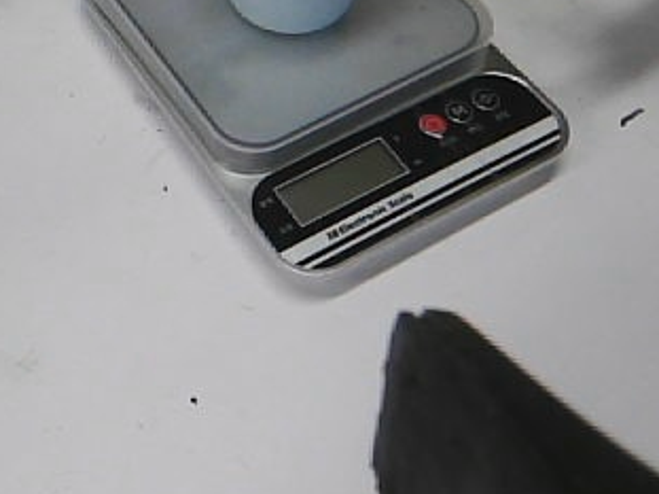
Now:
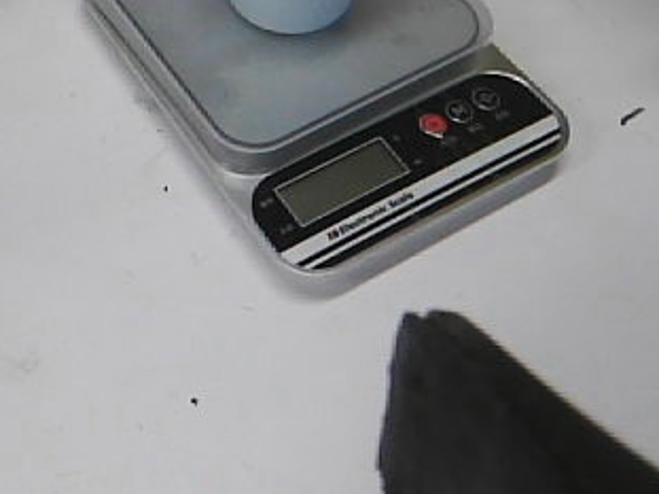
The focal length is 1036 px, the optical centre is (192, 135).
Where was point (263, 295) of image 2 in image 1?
[263, 295]
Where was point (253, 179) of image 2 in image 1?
[252, 178]
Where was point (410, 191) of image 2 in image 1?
[409, 191]
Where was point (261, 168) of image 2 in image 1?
[261, 168]
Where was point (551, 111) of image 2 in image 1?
[551, 112]
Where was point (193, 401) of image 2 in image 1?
[193, 401]
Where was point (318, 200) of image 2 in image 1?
[318, 200]
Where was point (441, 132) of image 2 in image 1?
[441, 132]
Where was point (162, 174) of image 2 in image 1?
[161, 174]
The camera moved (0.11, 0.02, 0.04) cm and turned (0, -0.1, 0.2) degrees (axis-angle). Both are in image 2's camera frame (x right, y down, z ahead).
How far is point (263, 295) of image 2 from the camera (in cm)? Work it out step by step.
Same point in image 1: (263, 295)
Lens distortion: small
Without the rotation = (263, 295) rotated by (0, 0.1, -0.2) degrees = (265, 295)
Shift in x = 265 - 263 = 2 px, too small to triangulate
Estimated depth ≈ 41.5 cm
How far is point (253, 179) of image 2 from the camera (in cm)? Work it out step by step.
Same point in image 1: (252, 178)
Lens distortion: small
Without the rotation = (252, 178) rotated by (0, 0.1, -0.2) degrees = (254, 178)
Shift in x = 254 - 253 = 1 px, too small to triangulate
Estimated depth ≈ 42.4 cm
